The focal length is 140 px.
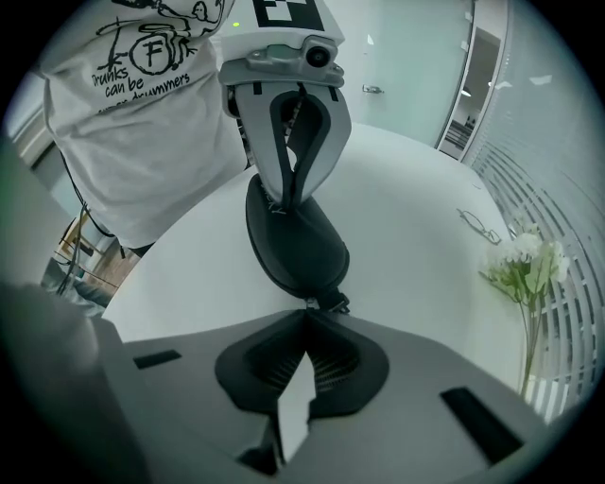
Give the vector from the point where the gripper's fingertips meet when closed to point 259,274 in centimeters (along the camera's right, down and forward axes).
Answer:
(-4.0, -1.6, 4.0)

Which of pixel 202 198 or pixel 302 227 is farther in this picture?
pixel 202 198

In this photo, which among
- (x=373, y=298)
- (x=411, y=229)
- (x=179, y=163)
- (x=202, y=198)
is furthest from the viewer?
(x=202, y=198)

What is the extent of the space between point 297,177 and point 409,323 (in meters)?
0.168

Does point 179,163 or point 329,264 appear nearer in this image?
point 329,264

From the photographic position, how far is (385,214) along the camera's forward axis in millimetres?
191

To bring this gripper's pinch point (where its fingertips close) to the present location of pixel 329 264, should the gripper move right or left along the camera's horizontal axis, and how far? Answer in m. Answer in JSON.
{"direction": "right", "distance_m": 0.026}

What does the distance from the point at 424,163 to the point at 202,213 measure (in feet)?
1.811

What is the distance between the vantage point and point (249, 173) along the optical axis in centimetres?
26.5

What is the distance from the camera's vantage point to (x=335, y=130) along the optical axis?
9.7 centimetres

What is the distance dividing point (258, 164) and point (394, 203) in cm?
21.2

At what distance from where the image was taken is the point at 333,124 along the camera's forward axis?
9.6 centimetres

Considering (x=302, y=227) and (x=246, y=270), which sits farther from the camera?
(x=246, y=270)

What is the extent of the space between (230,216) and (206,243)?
51mm

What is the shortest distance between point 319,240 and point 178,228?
236 millimetres

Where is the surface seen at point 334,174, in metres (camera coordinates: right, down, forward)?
(0.057, -0.122, 0.250)

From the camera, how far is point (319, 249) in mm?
102

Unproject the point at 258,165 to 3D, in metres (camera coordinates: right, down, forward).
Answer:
(-0.031, -0.051, 0.089)

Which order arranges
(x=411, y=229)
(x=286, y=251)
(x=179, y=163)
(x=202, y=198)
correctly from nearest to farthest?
(x=286, y=251) → (x=411, y=229) → (x=179, y=163) → (x=202, y=198)

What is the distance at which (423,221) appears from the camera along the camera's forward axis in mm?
182

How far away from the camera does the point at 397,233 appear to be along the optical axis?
0.172 meters

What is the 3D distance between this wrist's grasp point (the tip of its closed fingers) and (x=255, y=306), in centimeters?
4.7

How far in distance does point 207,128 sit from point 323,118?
281 millimetres

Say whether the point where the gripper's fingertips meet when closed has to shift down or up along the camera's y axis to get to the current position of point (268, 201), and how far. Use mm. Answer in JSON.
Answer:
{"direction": "up", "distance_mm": 84}

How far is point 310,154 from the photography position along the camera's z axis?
0.097 meters

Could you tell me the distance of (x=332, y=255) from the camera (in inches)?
4.11

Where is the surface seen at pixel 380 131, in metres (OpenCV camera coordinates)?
(0.312, -0.440, 0.459)
